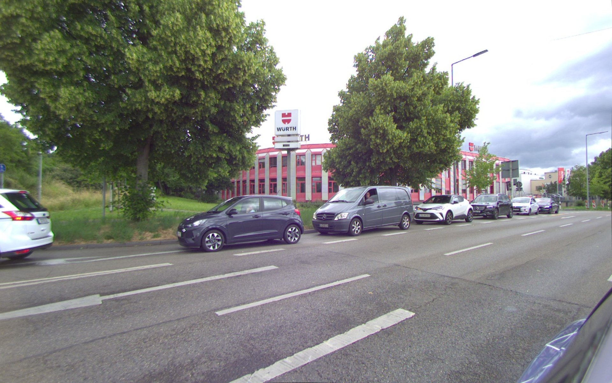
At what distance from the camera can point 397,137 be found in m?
15.6

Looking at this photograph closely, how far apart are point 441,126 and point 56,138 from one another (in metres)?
17.1

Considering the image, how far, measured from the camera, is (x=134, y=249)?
29.6ft

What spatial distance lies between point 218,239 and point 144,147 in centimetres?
594

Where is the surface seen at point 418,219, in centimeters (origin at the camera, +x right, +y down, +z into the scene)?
(610, 156, 1652)

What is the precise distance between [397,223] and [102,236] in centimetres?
1084

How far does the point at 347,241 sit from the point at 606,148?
72113 mm

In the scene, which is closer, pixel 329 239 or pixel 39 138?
pixel 329 239

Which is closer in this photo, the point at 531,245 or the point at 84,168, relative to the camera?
the point at 531,245

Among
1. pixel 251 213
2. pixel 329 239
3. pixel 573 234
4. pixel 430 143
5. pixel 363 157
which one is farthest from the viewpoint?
pixel 363 157

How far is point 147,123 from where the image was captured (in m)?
10.3

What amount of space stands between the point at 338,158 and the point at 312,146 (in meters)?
21.7

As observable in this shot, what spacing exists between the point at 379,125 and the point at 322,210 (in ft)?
21.7

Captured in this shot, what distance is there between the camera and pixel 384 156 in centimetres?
1750

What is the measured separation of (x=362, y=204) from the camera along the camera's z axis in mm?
11768

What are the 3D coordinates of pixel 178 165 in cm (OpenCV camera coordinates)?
(-491, -88, 1267)

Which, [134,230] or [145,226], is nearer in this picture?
[134,230]

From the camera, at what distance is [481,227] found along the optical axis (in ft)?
44.5

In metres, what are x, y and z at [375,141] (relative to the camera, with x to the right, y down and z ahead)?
(3.83, -2.34, 16.59)

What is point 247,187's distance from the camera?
46426 millimetres

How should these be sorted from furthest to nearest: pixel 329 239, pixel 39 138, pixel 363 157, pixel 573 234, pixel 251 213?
pixel 363 157, pixel 573 234, pixel 39 138, pixel 329 239, pixel 251 213

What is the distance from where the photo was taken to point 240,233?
8690mm

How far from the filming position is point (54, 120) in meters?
10.5
